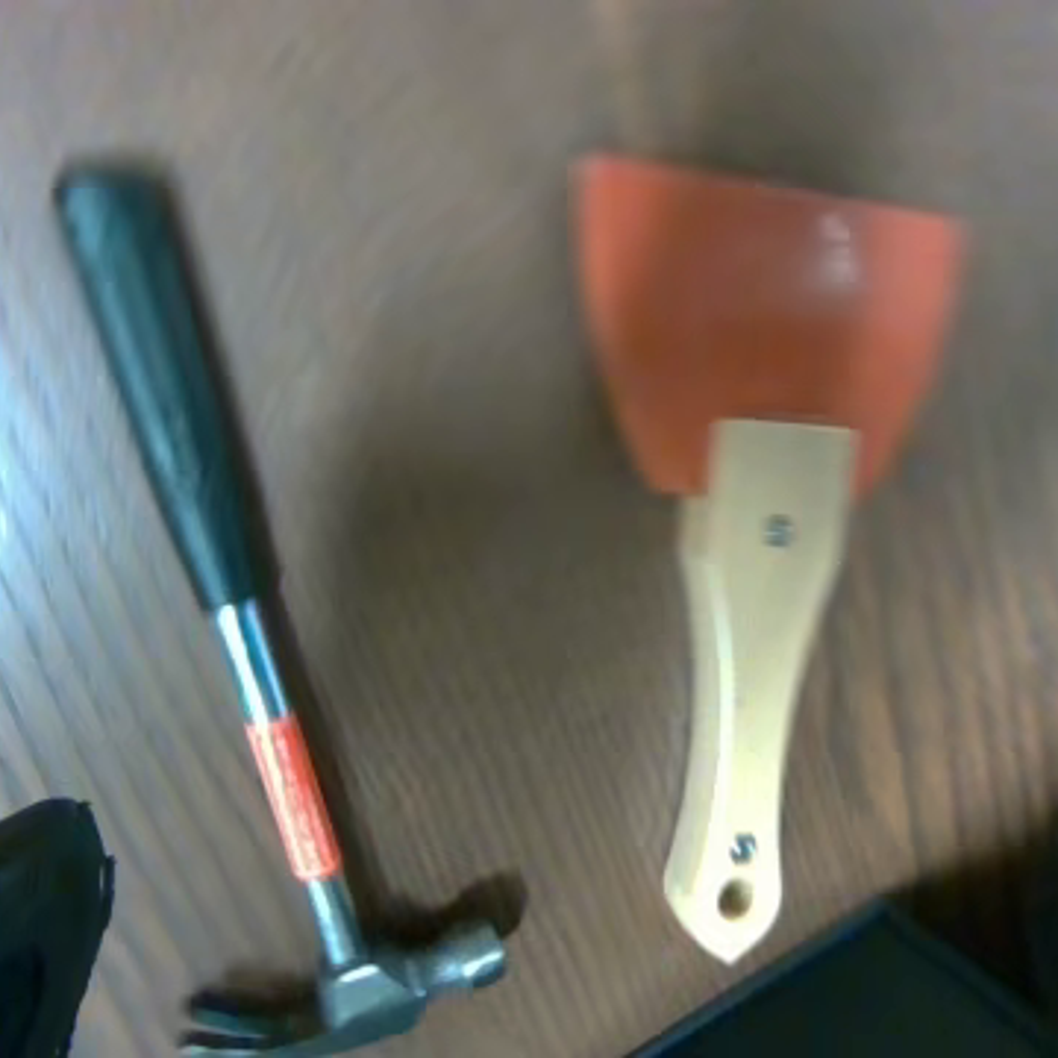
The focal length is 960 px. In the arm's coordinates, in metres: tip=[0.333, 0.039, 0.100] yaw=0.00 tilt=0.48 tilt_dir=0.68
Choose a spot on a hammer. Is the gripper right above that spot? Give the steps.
Hammer: at (380, 983)
Spot straight below the gripper: (368, 609)
Offset right in the picture ≈ -0.002 m
Offset up in the picture ≈ -0.077 m
Picture right, in the arm's axes = (cos(yaw), sin(yaw)) = (cos(0.00), sin(0.00)) = (1.000, 0.000)
Picture up, in the arm's axes = (-sin(yaw), cos(yaw)) = (0.000, 1.000)
Move = offset right × picture right + offset up × picture up = -0.002 × (1.000, 0.000) + (-0.077) × (0.000, 1.000) = (-0.002, -0.077) m
Target = tip + move = (0.333, 0.039) + (-0.002, -0.077) = (0.331, -0.038) m
Distance to move = √((-0.002)² + (-0.077)²) = 0.077 m
Lined up (within 0.02 m)? 0.077 ≥ 0.02, so no
